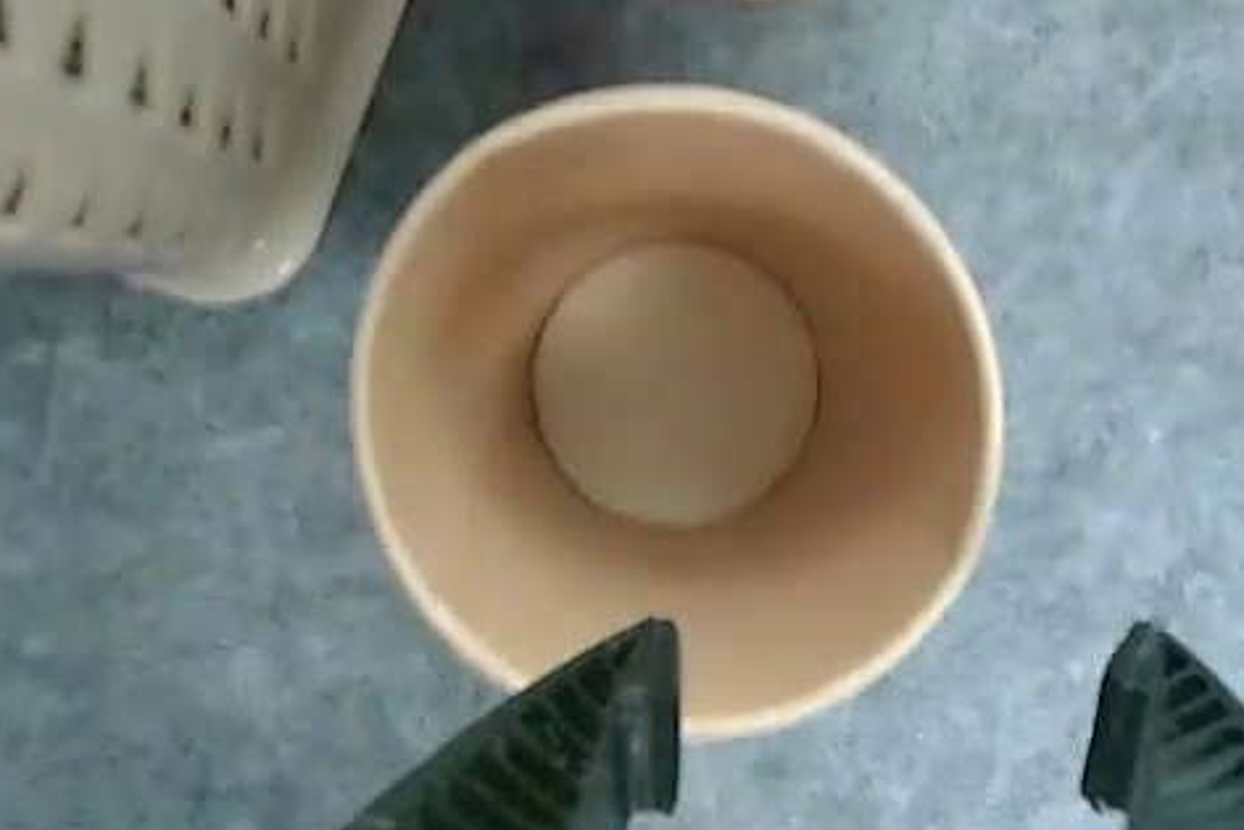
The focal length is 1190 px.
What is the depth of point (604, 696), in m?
0.112
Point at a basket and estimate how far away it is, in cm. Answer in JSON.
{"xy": [148, 1], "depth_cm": 12.9}
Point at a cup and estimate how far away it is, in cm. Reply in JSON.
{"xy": [676, 378], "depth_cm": 22.1}
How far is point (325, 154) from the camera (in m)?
0.205
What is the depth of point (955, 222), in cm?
22.5
